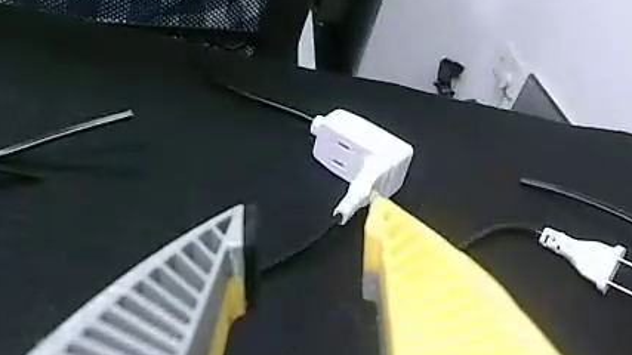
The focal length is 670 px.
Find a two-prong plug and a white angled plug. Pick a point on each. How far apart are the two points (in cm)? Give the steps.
Two-prong plug: pixel (594, 261), depth ≈ 32.5 cm
White angled plug: pixel (358, 153), depth ≈ 33.5 cm
Offset across the image ≈ 12.4 cm
Depth offset = 33.5 − 32.5 = 1.0 cm
Total distance = √(offset across the image² + depth offset²) = √(12.4² + 1.0²) = 12.4 cm
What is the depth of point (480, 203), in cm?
36.0
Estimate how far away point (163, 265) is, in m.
0.11
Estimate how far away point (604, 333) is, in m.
0.30
